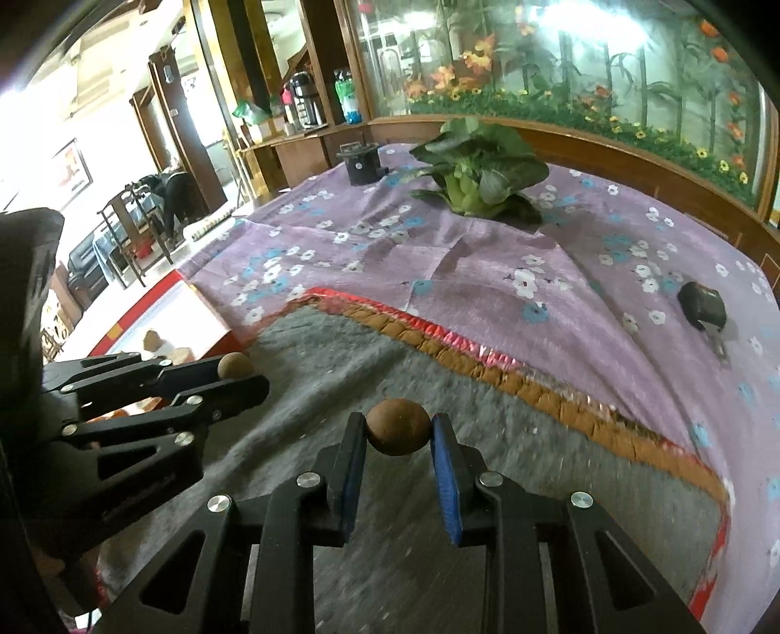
(1) to bring the brown fruit at [399, 423] to the leafy green vegetable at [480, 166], closer to camera or farther from camera?
Solution: farther
(2) quick one: in the image, would the brown fruit at [399, 423] go down or up to get to the leafy green vegetable?
Solution: up
(3) Does the width of the brown fruit at [399, 423] fall short of 1cm? (yes/no)
Solution: No.
